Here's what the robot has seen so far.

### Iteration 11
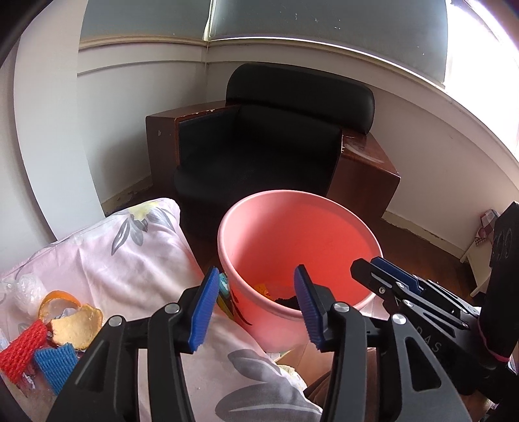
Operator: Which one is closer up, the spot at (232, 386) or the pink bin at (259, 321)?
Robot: spot at (232, 386)
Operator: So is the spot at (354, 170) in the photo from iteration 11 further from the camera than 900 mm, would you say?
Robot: nope

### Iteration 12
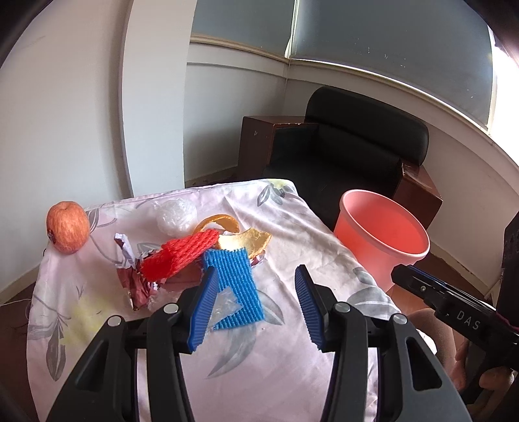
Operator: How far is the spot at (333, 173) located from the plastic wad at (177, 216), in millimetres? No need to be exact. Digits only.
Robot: 865

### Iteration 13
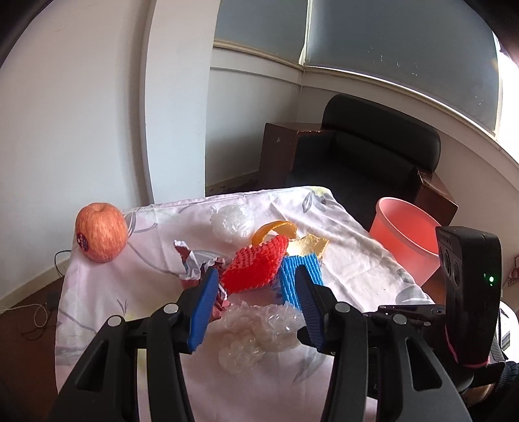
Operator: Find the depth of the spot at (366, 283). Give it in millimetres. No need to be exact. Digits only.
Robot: 253
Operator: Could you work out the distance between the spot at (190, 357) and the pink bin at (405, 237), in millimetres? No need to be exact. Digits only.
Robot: 368
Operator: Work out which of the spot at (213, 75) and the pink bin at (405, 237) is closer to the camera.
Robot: pink bin at (405, 237)

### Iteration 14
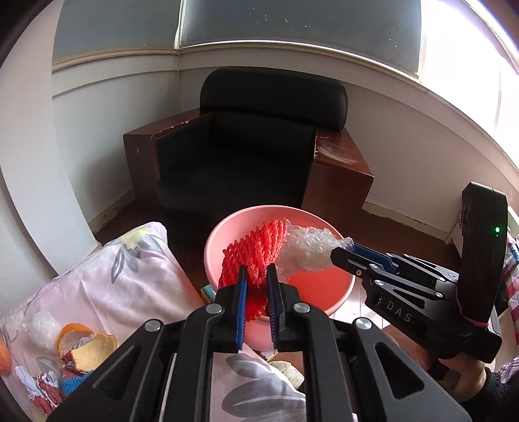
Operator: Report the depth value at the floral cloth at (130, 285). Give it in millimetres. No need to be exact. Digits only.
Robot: 242
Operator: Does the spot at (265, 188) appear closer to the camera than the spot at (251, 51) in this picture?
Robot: yep
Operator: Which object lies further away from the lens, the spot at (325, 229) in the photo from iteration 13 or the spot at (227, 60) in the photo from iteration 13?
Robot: spot at (227, 60) in the photo from iteration 13
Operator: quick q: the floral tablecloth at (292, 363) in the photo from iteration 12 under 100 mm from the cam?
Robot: nope
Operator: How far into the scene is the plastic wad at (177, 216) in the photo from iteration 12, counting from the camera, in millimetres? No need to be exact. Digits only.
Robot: 258
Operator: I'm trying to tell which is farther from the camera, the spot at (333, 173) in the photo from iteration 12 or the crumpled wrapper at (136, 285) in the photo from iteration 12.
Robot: spot at (333, 173) in the photo from iteration 12
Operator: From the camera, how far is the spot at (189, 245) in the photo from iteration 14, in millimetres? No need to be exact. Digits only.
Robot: 835
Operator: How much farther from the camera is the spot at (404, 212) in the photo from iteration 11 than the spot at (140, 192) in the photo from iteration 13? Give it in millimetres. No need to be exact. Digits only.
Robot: 311
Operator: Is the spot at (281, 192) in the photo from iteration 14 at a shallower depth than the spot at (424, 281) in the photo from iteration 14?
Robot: nope
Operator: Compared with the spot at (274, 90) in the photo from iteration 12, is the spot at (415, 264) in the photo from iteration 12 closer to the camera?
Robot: yep
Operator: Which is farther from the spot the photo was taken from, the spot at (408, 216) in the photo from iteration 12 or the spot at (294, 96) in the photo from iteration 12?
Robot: spot at (294, 96) in the photo from iteration 12
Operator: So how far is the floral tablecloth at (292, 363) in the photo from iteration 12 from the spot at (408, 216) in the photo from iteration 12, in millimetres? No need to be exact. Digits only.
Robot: 429
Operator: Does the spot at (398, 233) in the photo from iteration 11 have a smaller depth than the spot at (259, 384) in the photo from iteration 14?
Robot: nope
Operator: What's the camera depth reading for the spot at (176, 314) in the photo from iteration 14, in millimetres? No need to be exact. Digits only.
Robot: 217
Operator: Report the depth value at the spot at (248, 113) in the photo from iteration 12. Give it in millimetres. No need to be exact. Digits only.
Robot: 1298
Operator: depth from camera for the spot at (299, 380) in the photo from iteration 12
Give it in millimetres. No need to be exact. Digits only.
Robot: 150
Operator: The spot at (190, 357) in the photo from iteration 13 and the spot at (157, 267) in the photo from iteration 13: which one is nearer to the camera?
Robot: spot at (190, 357) in the photo from iteration 13
